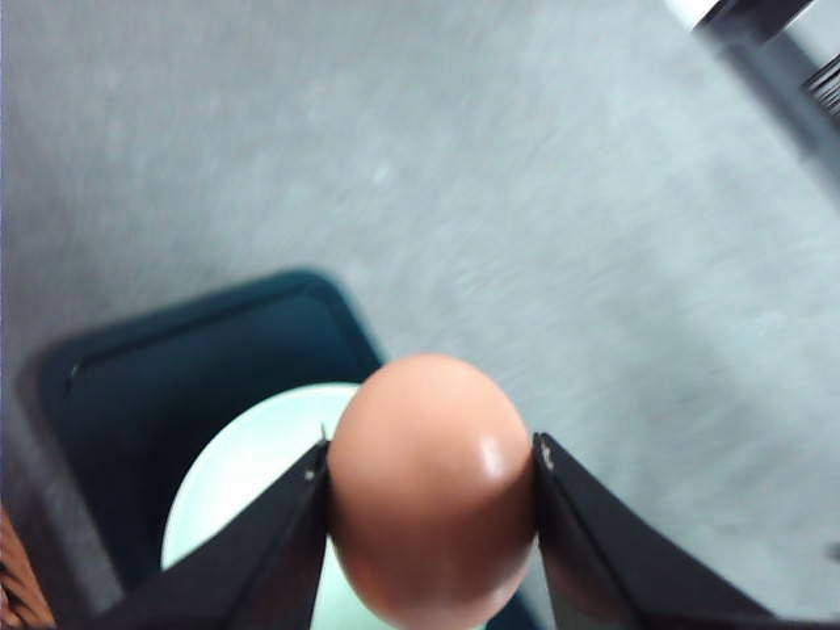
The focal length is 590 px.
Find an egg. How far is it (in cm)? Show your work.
Pixel: (429, 462)
Endpoints: (330, 495), (533, 489)
Size in the image = √((533 - 330)² + (495 - 489)²) = 203 px
Physical size ≈ 3.8 cm
Distance = focal length · physical size / size in the image = 590 · 3.8 / 203 = 11.0 cm
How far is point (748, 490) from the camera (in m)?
0.449
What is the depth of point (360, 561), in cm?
11.0
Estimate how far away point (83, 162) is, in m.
0.342
